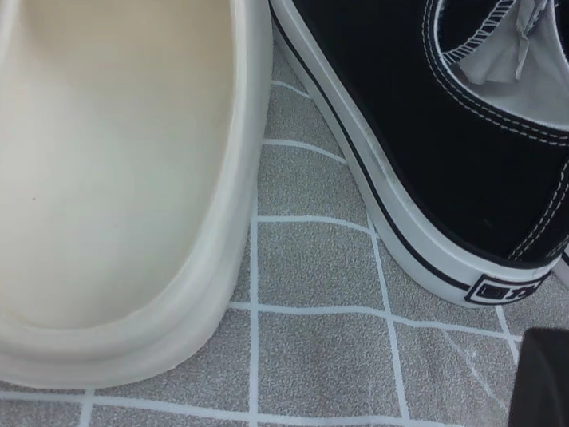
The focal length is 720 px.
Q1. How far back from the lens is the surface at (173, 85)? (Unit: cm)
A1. 27.3 centimeters.

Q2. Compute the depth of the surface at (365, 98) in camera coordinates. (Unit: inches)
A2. 10.9 inches or so.

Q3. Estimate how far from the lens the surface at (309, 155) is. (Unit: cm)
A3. 29.2 centimeters.

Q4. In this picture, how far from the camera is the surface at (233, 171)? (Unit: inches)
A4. The camera is 9.2 inches from the surface at (233, 171).

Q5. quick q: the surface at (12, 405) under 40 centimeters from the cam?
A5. Yes.

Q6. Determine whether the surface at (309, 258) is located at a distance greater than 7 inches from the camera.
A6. Yes.

